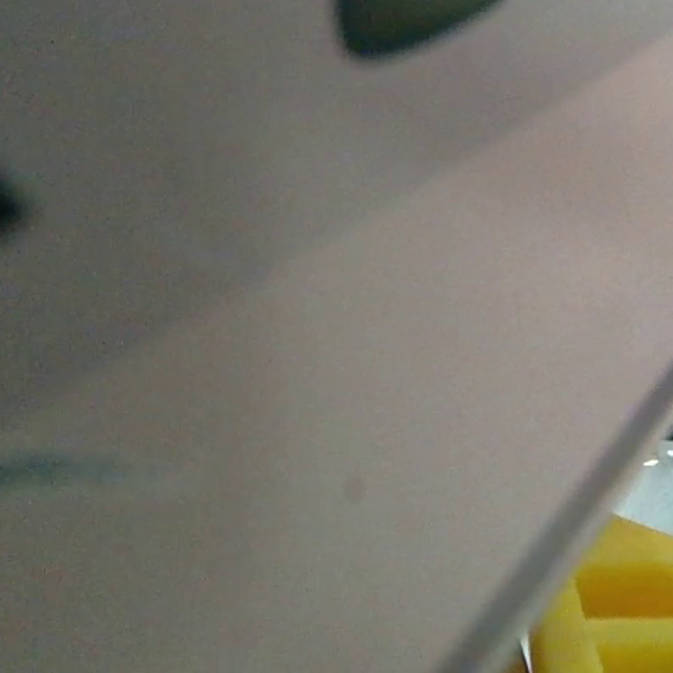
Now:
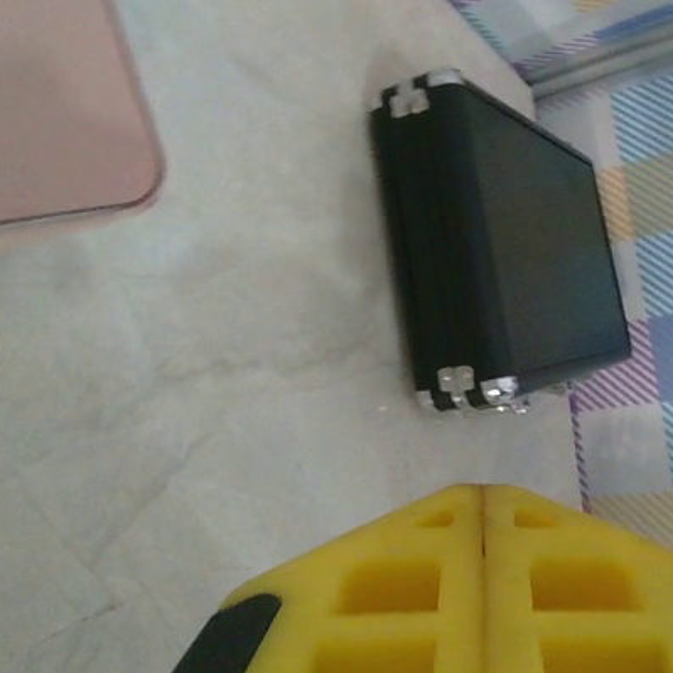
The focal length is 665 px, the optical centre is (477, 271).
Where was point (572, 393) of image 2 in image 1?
out of view
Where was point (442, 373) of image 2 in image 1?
out of view
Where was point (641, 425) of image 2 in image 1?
out of view
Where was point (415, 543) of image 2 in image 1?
on the gripper
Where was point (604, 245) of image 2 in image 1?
out of view
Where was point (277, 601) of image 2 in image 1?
on the gripper
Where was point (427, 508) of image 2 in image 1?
on the gripper
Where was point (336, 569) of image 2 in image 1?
on the gripper
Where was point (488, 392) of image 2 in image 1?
out of view
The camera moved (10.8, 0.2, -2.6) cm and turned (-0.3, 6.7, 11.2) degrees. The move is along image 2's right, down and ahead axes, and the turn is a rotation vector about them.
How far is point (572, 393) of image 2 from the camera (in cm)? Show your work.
Match in image 1: out of view, so can't triangulate
Estimated depth ≈ 71.1 cm
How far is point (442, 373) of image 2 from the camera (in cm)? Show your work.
Match in image 1: out of view, so can't triangulate
Estimated depth ≈ 38.6 cm
